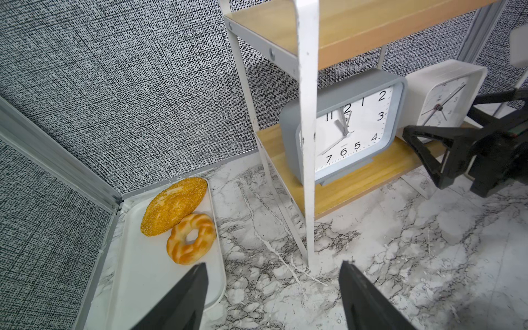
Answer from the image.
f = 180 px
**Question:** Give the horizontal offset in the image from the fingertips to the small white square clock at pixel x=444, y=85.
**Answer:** 20.8 centimeters right.

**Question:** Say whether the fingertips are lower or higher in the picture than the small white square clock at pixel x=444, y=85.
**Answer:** Lower.

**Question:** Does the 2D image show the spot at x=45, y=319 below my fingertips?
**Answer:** Yes.

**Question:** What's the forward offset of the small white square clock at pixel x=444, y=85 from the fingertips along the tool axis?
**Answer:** 17.5 centimeters.

